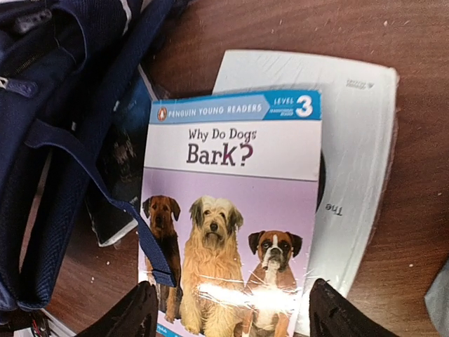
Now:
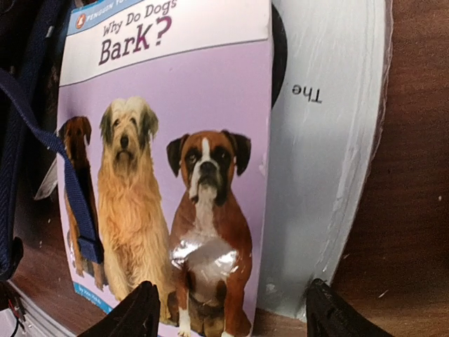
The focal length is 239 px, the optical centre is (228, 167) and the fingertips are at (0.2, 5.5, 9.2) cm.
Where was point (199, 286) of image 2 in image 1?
[260, 318]
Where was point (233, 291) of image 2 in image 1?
[283, 319]
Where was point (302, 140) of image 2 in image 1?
[328, 237]
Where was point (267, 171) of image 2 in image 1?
[309, 255]
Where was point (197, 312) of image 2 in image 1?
[255, 334]
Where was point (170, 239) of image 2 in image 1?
[244, 289]
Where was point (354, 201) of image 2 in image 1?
[351, 277]
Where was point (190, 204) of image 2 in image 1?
[262, 270]
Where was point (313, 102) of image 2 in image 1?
[337, 215]
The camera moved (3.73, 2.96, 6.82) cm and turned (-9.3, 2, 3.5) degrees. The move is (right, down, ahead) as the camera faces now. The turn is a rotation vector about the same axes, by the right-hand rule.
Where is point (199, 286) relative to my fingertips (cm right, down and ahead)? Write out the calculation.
Match in image 1: (260, 318)
Lens distortion: too large to triangulate
Depth by eye ≈ 9.7 cm
Right of the camera ≈ -1.3 cm
Down from the camera ≈ 5.4 cm
From the fingertips = (right, down, depth) - fingertips = (-1.3, 5.4, 9.7) - (0.2, 5.5, 9.2) = (-1.5, -0.1, 0.5) cm
Would the fingertips close on that exact spot? maybe
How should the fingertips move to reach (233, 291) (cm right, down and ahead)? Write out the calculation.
Match in image 1: (283, 319)
Lens distortion: too large to triangulate
Depth by eye ≈ 9.2 cm
Right of the camera ≈ 0.3 cm
Down from the camera ≈ 5.2 cm
From the fingertips = (right, down, depth) - fingertips = (0.3, 5.2, 9.2) - (0.2, 5.5, 9.2) = (0.1, -0.3, 0.0) cm
Would the fingertips close on that exact spot? yes
